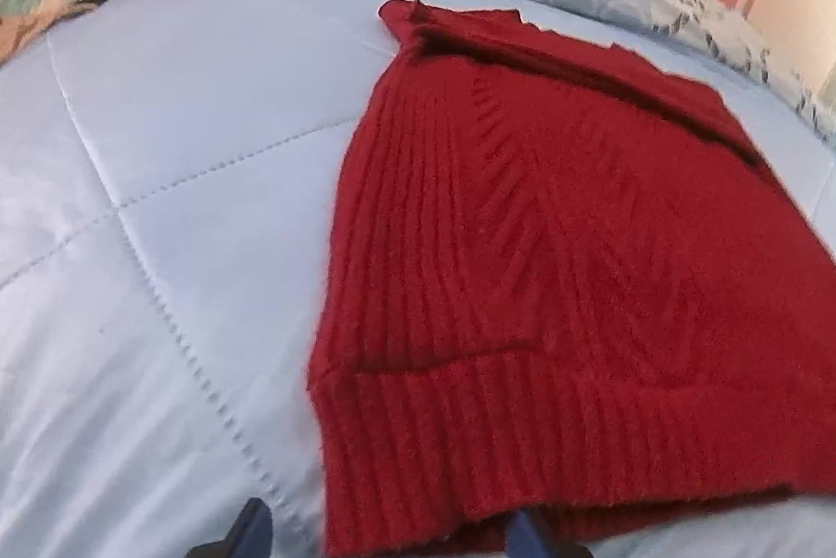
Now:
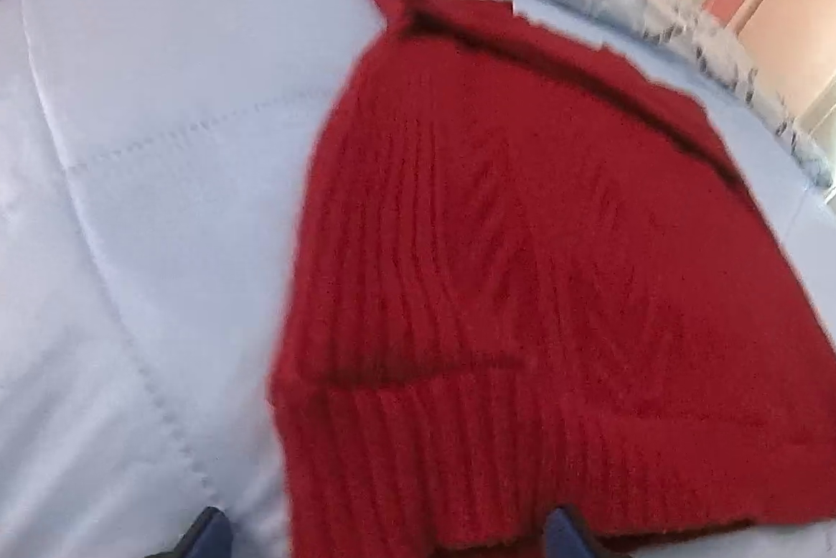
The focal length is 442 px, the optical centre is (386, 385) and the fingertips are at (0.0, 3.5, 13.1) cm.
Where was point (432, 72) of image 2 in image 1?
[446, 87]
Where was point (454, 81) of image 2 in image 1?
[468, 93]
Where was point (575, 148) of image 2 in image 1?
[591, 144]
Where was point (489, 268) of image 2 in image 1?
[508, 260]
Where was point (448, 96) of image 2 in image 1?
[464, 107]
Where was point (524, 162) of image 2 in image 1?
[540, 161]
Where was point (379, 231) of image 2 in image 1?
[402, 235]
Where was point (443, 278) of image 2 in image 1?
[462, 272]
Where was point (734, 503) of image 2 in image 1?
[767, 471]
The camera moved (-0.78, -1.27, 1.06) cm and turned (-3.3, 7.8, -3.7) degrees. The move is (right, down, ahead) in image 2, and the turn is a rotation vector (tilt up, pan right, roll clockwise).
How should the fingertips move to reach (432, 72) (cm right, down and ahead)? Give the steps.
Same point in image 1: (446, 87)
Lens distortion: too large to triangulate
Estimated depth ≈ 21.8 cm
Right of the camera ≈ 2.8 cm
Down from the camera ≈ -19.0 cm
From the fingertips = (right, down, depth) - fingertips = (2.8, -19.0, 21.8) - (0.0, 3.5, 13.1) = (2.8, -22.5, 8.7) cm
Would the fingertips close on that exact spot? no
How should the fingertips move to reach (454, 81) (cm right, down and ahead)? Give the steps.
Same point in image 1: (468, 93)
Lens distortion: too large to triangulate
Estimated depth ≈ 22.1 cm
Right of the camera ≈ 4.1 cm
Down from the camera ≈ -18.6 cm
From the fingertips = (right, down, depth) - fingertips = (4.1, -18.6, 22.1) - (0.0, 3.5, 13.1) = (4.1, -22.1, 9.0) cm
Would the fingertips close on that exact spot? no
